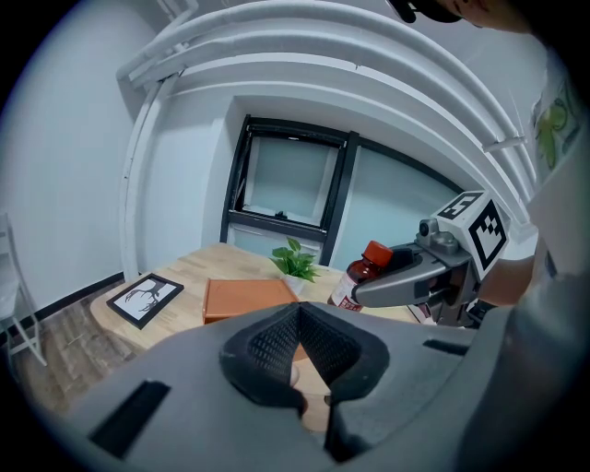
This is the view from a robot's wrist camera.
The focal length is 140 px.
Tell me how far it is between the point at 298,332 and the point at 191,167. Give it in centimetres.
118.5 centimetres
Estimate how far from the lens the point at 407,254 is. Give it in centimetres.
16.1 centimetres
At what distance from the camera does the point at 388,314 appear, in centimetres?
48.5 centimetres
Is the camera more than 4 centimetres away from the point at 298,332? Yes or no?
yes
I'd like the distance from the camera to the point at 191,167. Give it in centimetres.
80.6 centimetres
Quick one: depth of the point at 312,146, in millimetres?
1108 millimetres
